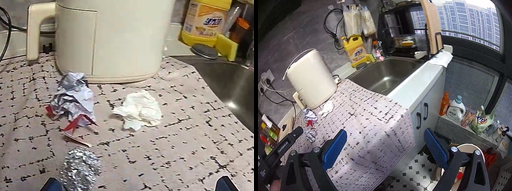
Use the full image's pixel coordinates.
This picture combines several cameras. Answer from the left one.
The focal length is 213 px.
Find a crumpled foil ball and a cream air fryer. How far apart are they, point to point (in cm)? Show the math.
Crumpled foil ball: at (80, 171), depth ~ 20.3 cm
Cream air fryer: at (119, 15), depth ~ 28.6 cm
Gap in the image plane ~ 20.9 cm
Depth gap = 28.6 - 20.3 = 8.3 cm
Straight-line distance = sqrt(gap in the image plane**2 + depth gap**2) = sqrt(20.9**2 + 8.3**2) = 22.5 cm
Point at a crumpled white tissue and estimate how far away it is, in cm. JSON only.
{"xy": [140, 110], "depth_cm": 31.7}
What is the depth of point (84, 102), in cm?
28.0
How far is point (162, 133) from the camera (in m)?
0.309
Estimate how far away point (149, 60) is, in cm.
36.5
